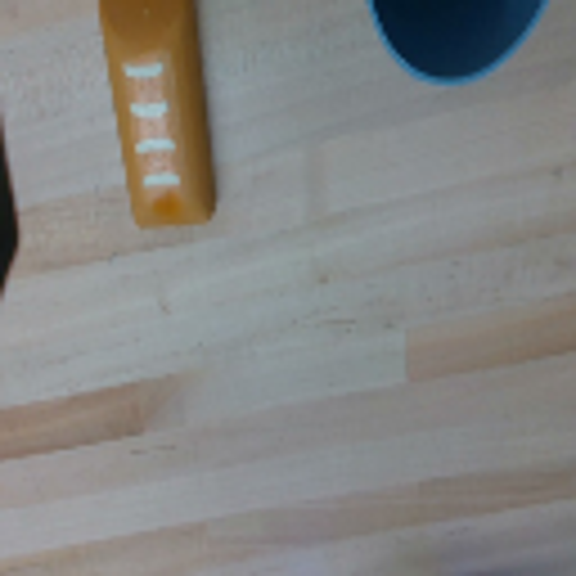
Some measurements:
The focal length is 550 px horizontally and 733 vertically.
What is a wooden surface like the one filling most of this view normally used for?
It is normally used as a tabletop or worktop for putting things on and working at.
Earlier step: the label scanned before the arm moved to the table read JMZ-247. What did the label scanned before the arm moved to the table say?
The scanned label read JMZ-247.
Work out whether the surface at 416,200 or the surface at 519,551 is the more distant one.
the surface at 519,551
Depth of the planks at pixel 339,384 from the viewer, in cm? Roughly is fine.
40 centimetres
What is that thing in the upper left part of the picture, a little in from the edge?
An orange-brown bar with white marks
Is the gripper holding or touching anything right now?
No, nothing can be seen held or touched by the gripper.
